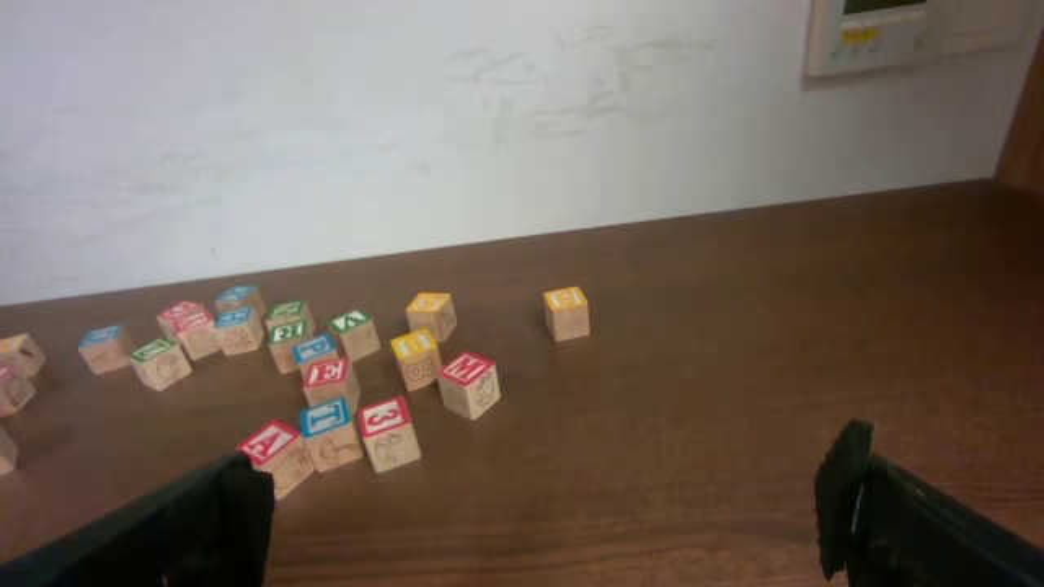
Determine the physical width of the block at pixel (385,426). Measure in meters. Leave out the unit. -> 0.030
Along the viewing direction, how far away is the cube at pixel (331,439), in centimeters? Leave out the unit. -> 32.8
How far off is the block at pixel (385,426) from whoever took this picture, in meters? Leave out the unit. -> 0.326
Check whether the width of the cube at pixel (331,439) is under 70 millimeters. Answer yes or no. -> yes
